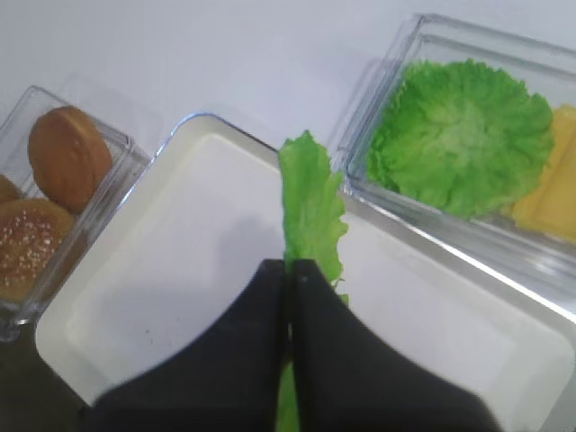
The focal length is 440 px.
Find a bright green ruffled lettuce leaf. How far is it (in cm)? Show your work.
Location: (463, 141)
Edges: (387, 106), (543, 168)
Size in pixels = sqrt((543 - 387)^2 + (168 - 106)^2) = 168 px
Real size: about 11.1 cm
Depth = focal length * real size / size in pixels = 440 * 11.1 / 168 = 29.1 cm
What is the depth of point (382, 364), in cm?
6.7
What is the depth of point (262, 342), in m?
0.076
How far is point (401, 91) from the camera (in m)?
0.330
